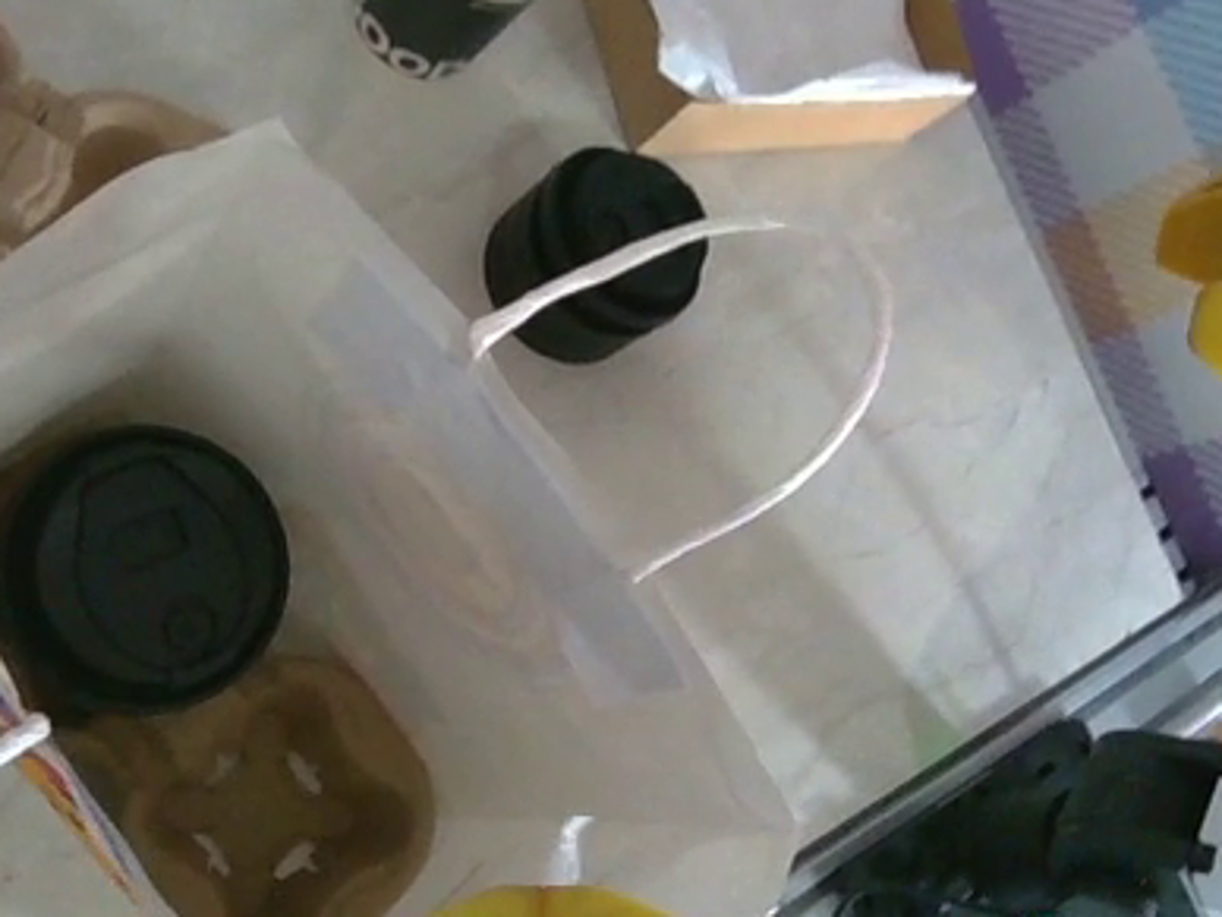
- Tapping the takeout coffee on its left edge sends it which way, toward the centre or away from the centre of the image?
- toward the centre
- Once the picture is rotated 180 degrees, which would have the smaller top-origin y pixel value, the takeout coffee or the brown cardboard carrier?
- the brown cardboard carrier
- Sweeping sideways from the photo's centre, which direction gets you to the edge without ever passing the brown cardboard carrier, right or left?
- right
